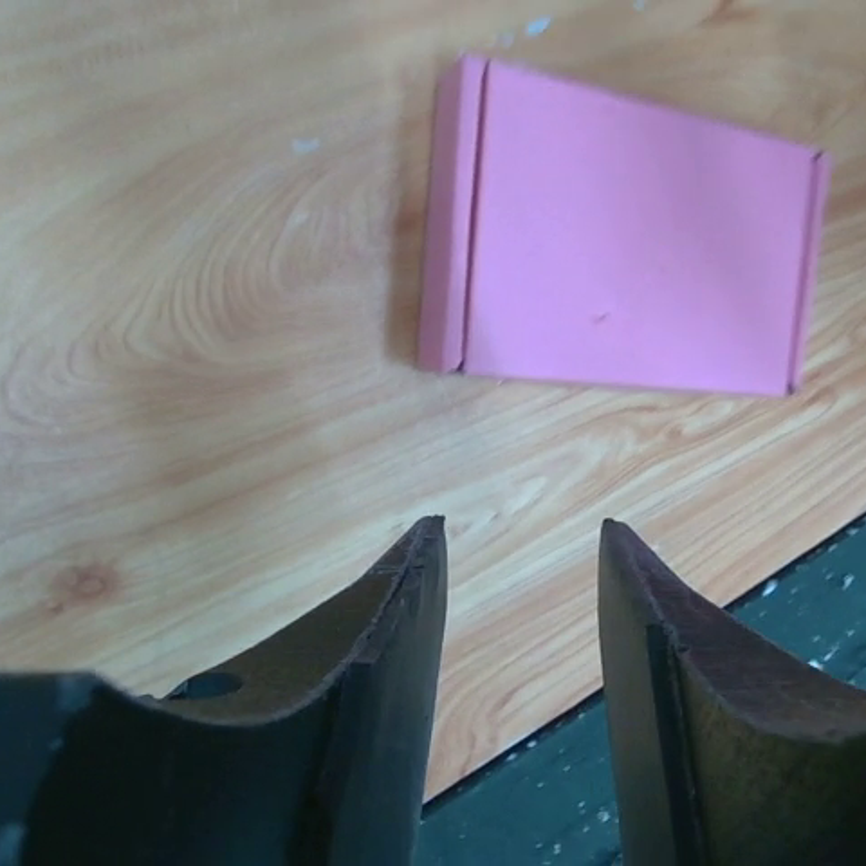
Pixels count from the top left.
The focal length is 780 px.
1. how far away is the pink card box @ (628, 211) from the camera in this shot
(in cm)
About 22.3 cm.
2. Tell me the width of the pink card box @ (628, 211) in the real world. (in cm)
Probably around 8.1 cm.
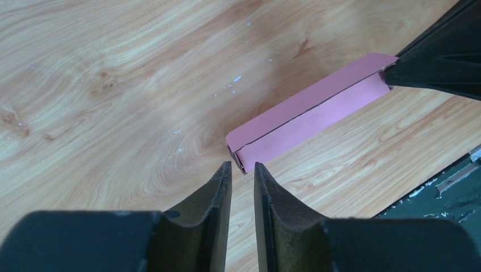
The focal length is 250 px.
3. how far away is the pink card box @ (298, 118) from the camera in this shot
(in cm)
About 16.3 cm.
